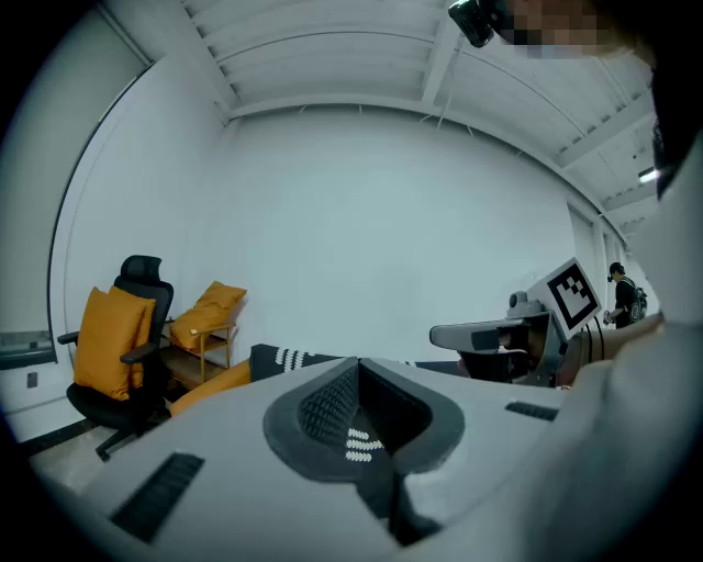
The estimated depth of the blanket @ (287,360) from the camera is 0.921m.
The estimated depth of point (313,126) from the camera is 1.168m.
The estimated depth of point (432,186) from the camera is 1.098m.
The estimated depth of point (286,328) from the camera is 1.005m.
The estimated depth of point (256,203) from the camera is 1.088m.
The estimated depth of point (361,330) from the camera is 0.997m.
